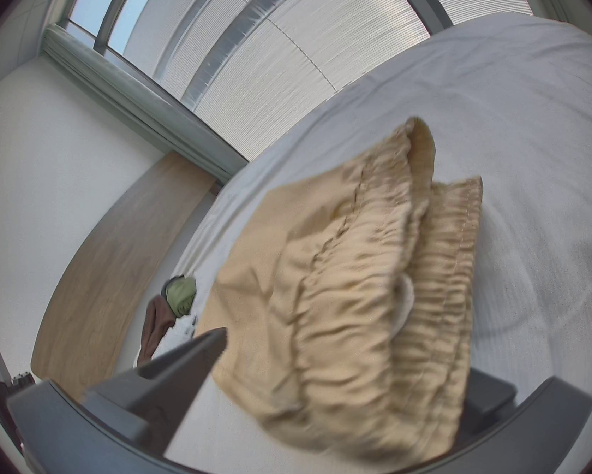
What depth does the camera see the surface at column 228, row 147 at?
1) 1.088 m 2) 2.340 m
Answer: 1
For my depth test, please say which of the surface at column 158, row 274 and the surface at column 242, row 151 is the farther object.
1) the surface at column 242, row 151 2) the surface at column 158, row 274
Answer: 1
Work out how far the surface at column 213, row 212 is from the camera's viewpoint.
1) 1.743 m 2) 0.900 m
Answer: 2
